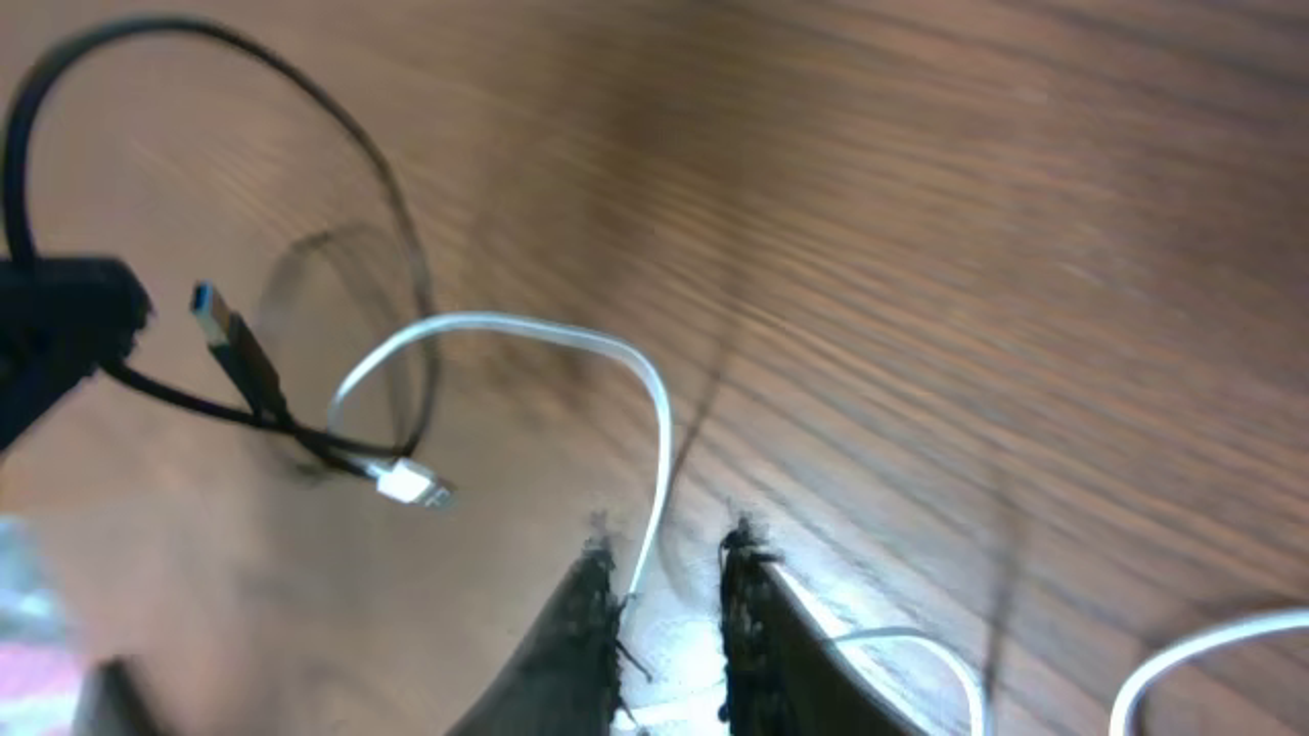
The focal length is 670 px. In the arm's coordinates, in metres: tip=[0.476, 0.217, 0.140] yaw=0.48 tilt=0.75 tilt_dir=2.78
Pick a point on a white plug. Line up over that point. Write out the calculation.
White plug: at (410, 487)
Spot straight below the gripper: (886, 513)
Error right in the image ≈ -0.246 m
Error up in the image ≈ -0.003 m
Image right, in the arm's axes = (cos(yaw), sin(yaw)) = (cos(0.48), sin(0.48)) = (0.887, 0.462)
Image up, in the arm's axes = (-sin(yaw), cos(yaw)) = (-0.462, 0.887)
Move = error right × image right + error up × image up = -0.246 × (0.887, 0.462) + (-0.003) × (-0.462, 0.887) = (-0.217, -0.116) m
Target = tip + move = (0.476, 0.217) + (-0.217, -0.116) = (0.259, 0.101) m
Distance to move = √((-0.217)² + (-0.116)²) = 0.246 m
Lined up before the move (within 0.02 m)? 0.246 ≥ 0.02, so no
